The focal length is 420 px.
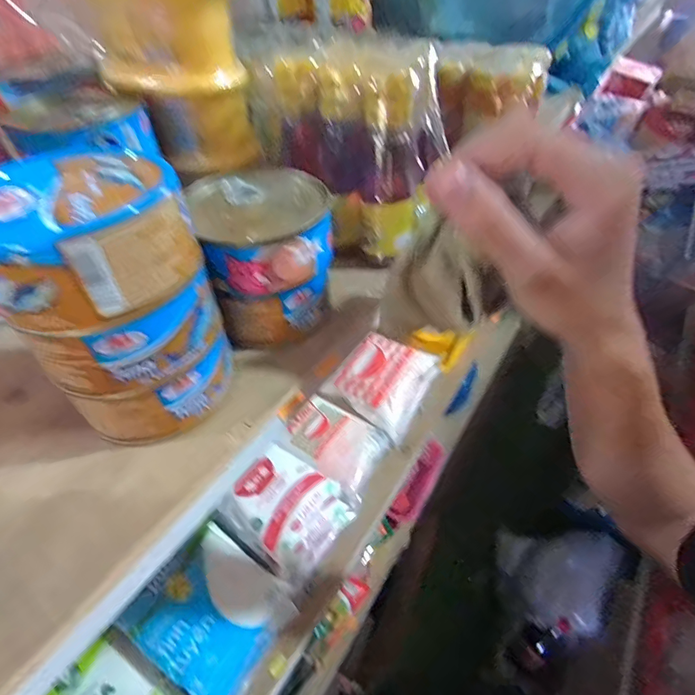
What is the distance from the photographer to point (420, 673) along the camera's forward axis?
3.458 ft

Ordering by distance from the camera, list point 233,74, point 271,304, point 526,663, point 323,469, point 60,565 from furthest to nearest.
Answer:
point 526,663
point 323,469
point 233,74
point 271,304
point 60,565

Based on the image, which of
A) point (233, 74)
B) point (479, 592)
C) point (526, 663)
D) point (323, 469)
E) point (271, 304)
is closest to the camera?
point (271, 304)

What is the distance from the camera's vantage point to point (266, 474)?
1.827 feet

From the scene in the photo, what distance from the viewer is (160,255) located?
161 millimetres

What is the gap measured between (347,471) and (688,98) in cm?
260.9

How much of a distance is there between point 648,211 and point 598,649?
1881mm

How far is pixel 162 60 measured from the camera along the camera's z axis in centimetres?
27.8

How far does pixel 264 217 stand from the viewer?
0.237 meters

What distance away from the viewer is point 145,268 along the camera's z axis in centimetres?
15.8

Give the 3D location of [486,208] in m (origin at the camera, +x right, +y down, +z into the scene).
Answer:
(0.063, -0.063, 0.189)

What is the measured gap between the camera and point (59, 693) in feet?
1.447

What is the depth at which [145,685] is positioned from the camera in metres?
0.448

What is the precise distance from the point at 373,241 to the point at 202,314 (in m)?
0.152

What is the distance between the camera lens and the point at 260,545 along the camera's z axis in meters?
0.509

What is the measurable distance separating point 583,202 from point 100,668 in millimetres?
625

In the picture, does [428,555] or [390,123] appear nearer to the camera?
[390,123]

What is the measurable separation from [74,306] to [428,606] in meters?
1.262

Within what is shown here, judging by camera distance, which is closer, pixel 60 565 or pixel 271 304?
pixel 60 565

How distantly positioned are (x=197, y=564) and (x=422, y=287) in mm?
428

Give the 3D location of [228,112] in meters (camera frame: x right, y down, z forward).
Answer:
(-0.089, -0.176, 0.312)

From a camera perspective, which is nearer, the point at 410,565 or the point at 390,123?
the point at 390,123

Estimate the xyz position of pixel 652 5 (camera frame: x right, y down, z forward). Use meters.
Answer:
(0.704, -0.789, 0.962)
